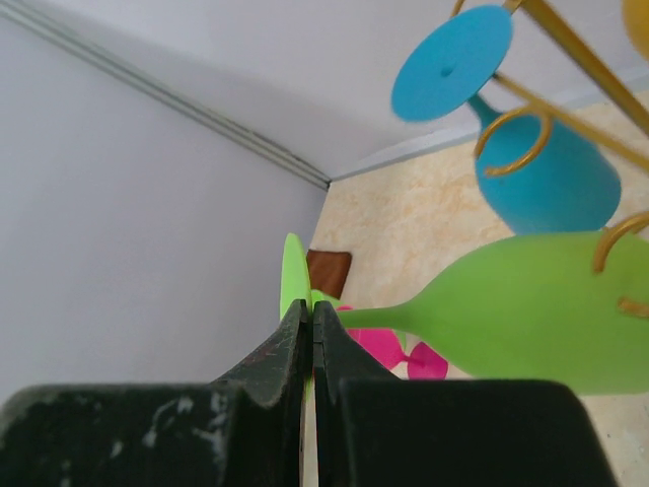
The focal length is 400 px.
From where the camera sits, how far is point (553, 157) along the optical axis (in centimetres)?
25.0

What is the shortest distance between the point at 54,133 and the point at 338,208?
2.015 feet

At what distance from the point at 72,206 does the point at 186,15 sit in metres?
0.435

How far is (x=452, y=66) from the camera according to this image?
216 mm

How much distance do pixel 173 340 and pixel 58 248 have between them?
0.993 feet

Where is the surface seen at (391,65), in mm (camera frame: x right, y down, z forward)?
(106, -286, 623)

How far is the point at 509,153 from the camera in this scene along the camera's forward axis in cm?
25.1

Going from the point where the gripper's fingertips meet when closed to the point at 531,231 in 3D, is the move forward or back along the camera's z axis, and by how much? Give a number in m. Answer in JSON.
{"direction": "forward", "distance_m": 0.145}

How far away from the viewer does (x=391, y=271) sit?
0.717 metres

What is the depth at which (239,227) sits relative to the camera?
3.216 feet

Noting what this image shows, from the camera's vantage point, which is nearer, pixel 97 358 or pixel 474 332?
pixel 474 332

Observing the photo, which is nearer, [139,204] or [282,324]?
[282,324]

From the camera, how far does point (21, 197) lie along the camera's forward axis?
0.749 meters

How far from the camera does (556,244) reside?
16.1 centimetres

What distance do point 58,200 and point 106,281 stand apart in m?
0.186

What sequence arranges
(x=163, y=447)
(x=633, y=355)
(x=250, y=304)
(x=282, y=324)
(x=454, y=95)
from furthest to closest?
(x=250, y=304) > (x=454, y=95) > (x=633, y=355) > (x=282, y=324) > (x=163, y=447)

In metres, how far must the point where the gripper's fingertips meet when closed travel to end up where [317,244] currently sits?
0.832

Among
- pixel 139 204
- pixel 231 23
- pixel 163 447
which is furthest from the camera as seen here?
pixel 139 204

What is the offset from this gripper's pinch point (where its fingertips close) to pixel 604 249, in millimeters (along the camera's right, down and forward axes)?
(112, -19, 3)

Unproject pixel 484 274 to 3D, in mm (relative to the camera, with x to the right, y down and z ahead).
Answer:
(63, 11, 157)

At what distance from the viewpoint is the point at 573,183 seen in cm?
25.9

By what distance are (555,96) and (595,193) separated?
37.5 cm

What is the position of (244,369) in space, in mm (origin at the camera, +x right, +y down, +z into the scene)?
(-16, 25, 80)

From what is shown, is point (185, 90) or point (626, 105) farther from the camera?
point (185, 90)

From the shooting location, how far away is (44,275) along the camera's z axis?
0.764 meters

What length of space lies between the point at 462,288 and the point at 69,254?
2.785 ft

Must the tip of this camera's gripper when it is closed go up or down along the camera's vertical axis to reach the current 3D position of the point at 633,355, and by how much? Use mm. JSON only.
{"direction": "down", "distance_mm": 21}
